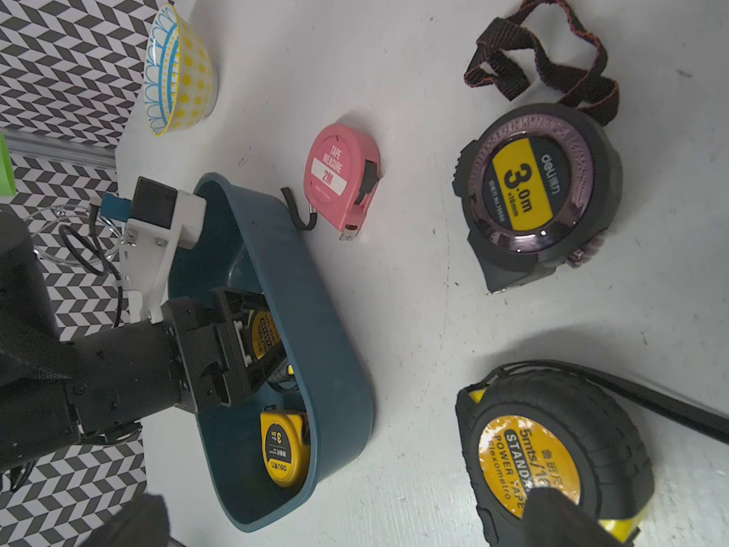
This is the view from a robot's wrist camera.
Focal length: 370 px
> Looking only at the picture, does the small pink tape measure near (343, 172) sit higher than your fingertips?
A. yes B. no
A
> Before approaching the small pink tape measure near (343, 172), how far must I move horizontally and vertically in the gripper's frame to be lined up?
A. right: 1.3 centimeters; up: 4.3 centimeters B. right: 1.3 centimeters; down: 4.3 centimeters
A
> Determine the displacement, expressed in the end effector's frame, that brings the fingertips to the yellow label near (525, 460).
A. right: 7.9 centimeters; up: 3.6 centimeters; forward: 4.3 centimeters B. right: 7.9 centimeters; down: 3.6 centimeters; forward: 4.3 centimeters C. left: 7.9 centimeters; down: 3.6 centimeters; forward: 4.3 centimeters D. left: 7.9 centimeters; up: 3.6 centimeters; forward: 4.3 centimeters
B
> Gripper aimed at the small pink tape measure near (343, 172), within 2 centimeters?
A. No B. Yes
A
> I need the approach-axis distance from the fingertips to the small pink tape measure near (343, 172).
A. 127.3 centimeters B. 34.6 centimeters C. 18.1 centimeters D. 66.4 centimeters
C
